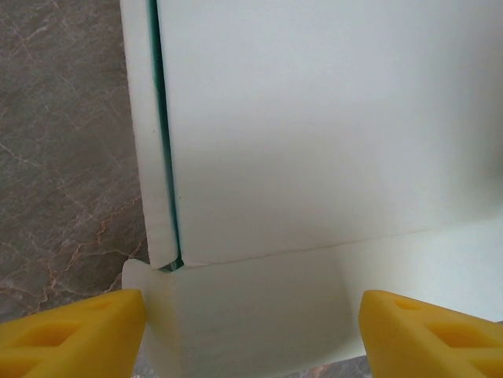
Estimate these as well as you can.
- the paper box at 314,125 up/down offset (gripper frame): up 0.05 m
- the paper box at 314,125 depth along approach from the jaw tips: 0.02 m
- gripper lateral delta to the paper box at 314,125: right 0.02 m
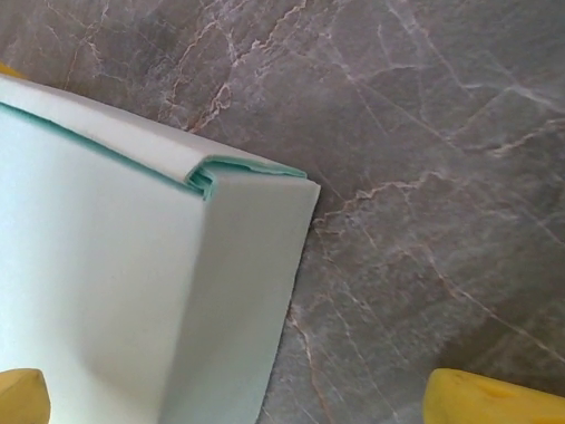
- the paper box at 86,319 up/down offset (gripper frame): up 0.01 m
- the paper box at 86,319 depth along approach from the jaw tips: 0.01 m
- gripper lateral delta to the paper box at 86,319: left 0.03 m
